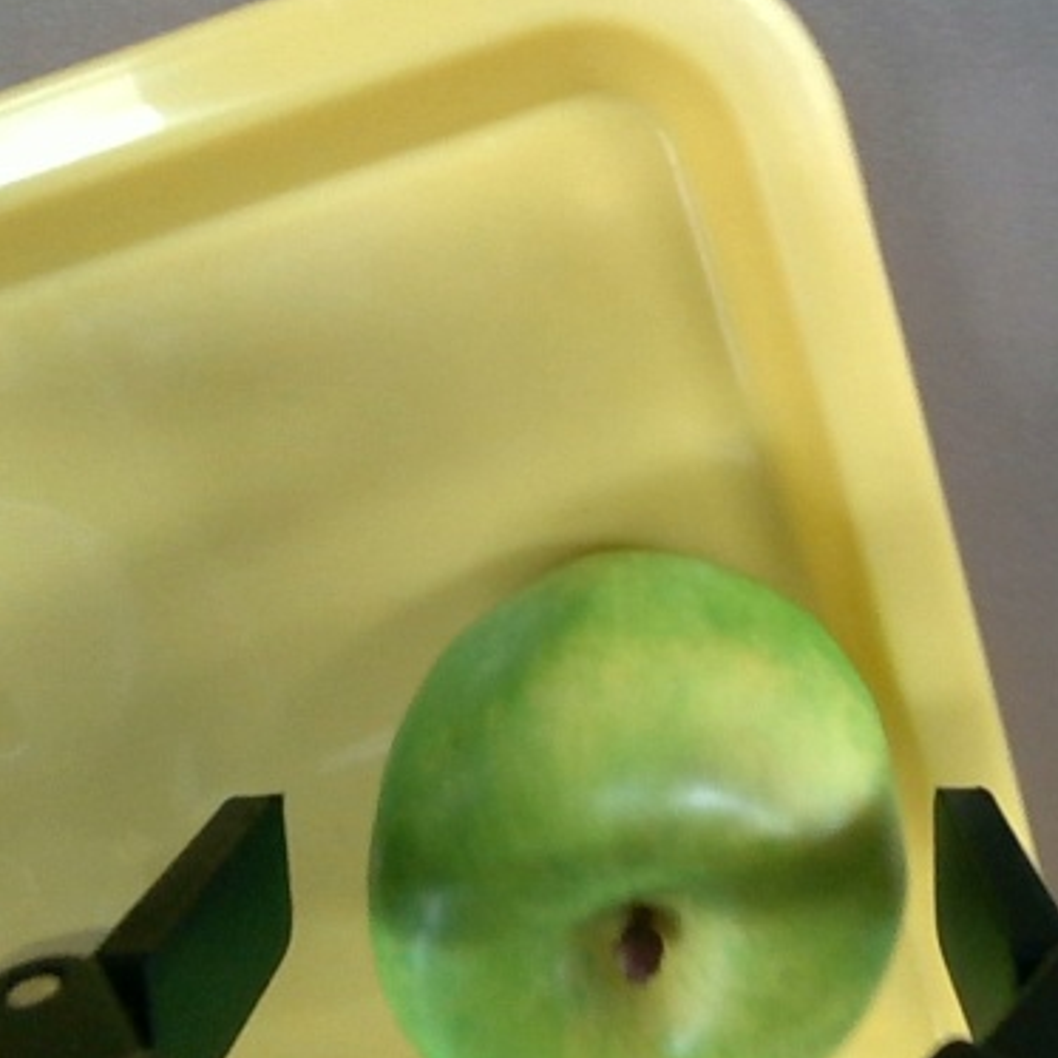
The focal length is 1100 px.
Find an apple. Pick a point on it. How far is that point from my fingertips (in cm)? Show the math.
Where the fingertips would meet: at (612, 812), depth ~ 16.4 cm
Apple: at (636, 821), depth ~ 13.6 cm
Forward = object depth - fingertip depth = 13.6 - 16.4 = -2.8 cm
Right of the fingertips ~ 0.5 cm
Down from the fingertips ~ -0.9 cm
Distance = sqrt(forward**2 + right**2 + down**2) = sqrt((-2.8)**2 + 0.5**2 + (-0.9)**2) = 3.0 cm
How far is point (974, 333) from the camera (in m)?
0.19
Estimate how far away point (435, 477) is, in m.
0.19
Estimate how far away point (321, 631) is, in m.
0.20
